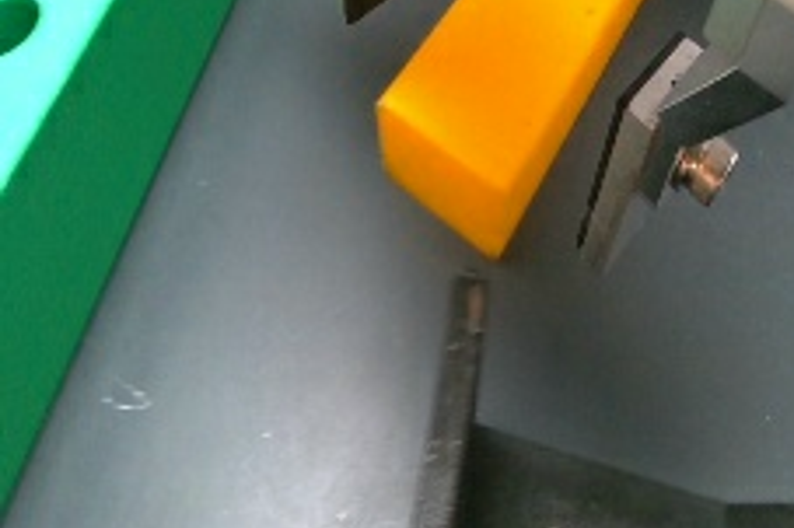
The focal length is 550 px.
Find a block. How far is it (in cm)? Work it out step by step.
Position in the image: (477, 117)
Endpoints: (444, 14), (588, 94)
Size in pixels = √((588 - 444)² + (94 - 14)²) = 165 px
Real size ≈ 5.5 cm
Distance = focal length × real size / size in pixels = 550 × 5.5 / 165 = 18.3 cm
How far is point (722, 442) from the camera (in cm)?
16.2
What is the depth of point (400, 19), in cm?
23.8
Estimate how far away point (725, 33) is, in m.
0.090
